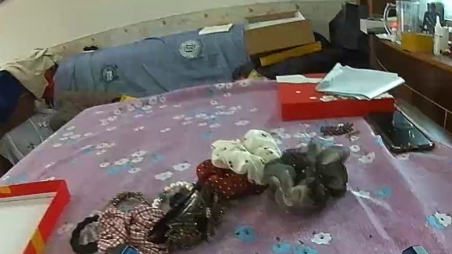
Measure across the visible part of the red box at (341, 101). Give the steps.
Actual size ~ 23.6 cm
Opposite edges: (278, 101), (394, 101)
Size in the image = 394 - 278 = 116 px
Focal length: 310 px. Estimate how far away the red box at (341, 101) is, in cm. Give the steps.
Distance = focal length * actual size / size in the image = 310 * 23.6 / 116 = 63.1 cm
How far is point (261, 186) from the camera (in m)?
0.40
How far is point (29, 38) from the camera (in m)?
1.91
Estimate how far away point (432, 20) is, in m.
0.87
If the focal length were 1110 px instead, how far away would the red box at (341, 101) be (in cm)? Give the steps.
Distance = focal length * actual size / size in the image = 1110 * 23.6 / 116 = 225.8 cm
